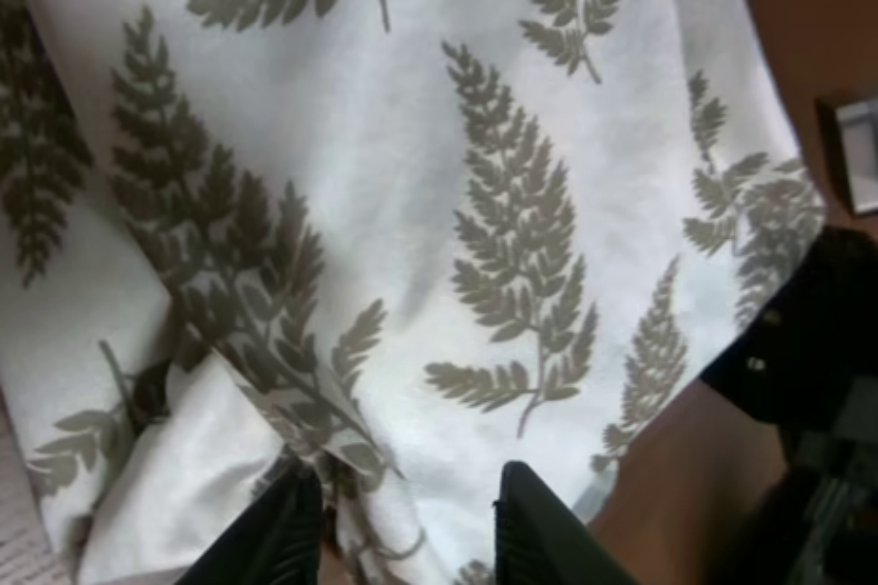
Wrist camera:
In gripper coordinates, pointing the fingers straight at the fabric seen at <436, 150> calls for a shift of 1.0 cm to the right and 3.7 cm up.
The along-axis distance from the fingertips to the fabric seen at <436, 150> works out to 6.3 cm.
